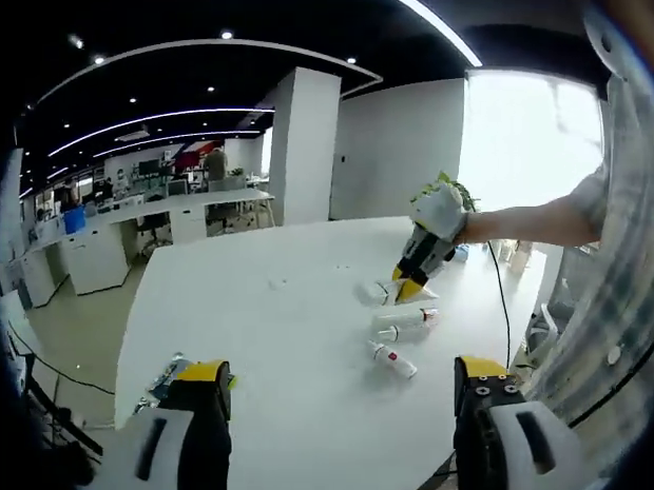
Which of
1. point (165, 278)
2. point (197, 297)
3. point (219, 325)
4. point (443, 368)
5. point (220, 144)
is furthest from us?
point (220, 144)

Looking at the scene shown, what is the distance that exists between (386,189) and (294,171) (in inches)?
51.74

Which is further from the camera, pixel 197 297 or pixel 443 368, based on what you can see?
pixel 197 297

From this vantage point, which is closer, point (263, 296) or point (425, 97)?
point (263, 296)

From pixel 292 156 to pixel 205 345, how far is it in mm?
2626

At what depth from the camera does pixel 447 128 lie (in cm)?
212.5

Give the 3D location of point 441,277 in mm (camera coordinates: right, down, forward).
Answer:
(402, 111, 706)

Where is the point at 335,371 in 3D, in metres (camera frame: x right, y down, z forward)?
(0.014, 0.221, 0.346)

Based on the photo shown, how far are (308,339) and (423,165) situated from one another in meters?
2.73

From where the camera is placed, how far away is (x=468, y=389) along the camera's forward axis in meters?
0.07

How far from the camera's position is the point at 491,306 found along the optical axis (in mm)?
529

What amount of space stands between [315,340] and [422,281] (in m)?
0.24

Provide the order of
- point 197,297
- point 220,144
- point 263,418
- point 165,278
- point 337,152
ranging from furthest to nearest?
point 220,144 > point 337,152 > point 165,278 > point 197,297 > point 263,418

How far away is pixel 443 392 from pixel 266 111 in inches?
215.65

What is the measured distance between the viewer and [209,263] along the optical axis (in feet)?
2.39

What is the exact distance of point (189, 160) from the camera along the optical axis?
13.154ft

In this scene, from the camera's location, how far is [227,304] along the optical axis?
0.52 metres

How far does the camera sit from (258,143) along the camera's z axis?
224.32 inches

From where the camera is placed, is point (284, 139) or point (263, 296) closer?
point (263, 296)

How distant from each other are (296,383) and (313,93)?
3060mm

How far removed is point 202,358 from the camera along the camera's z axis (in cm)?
33.8

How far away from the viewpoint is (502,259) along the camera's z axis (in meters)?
0.91

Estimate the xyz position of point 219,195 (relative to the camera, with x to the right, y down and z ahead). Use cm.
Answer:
(-139.2, -65.9, 261.8)
